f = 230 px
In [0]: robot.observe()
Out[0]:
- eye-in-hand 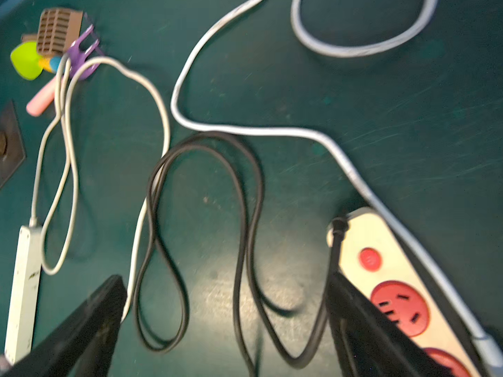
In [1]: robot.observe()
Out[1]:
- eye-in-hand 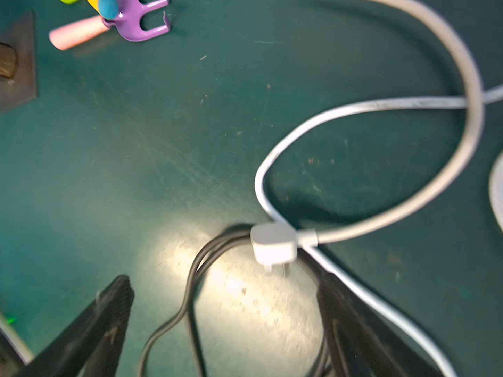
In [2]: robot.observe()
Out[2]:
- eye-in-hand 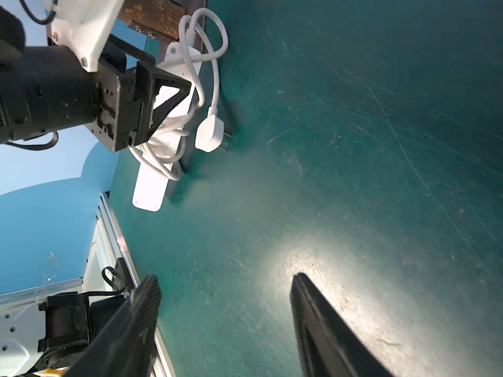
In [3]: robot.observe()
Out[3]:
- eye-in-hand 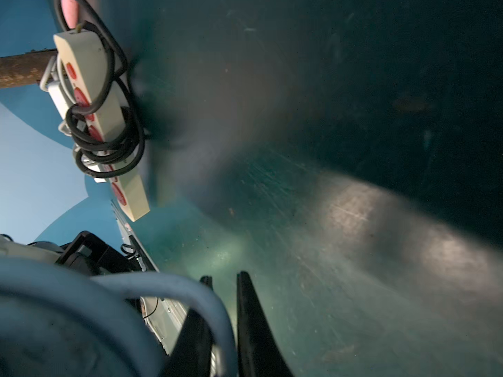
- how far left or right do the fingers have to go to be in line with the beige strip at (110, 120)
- Left 5.1 inches.
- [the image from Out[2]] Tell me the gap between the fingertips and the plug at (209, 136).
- 7.0 inches.
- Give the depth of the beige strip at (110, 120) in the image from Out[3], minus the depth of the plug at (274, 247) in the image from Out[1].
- 3.6 inches.
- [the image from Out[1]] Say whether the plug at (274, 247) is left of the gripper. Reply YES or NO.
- NO.
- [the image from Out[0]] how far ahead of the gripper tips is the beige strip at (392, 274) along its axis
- 2.4 inches.
